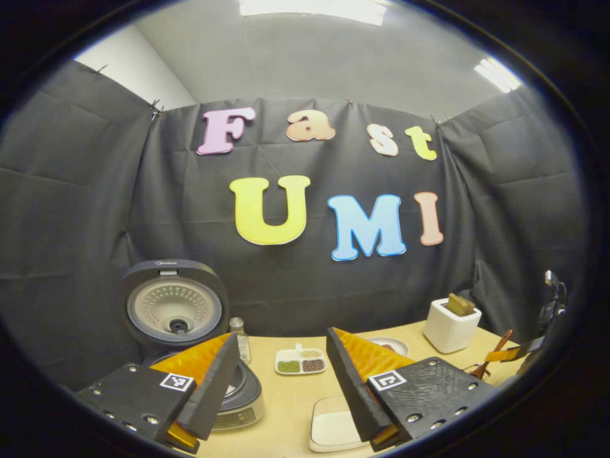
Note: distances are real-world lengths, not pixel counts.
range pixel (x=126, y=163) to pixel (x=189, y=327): 999 millimeters.
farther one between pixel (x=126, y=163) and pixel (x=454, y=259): Pixel (x=454, y=259).
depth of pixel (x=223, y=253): 809 millimeters.
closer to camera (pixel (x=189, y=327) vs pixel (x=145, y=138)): Pixel (x=189, y=327).
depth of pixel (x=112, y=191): 622 millimeters.
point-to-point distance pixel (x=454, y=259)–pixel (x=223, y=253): 1217 millimeters.
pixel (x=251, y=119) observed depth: 954 millimeters.
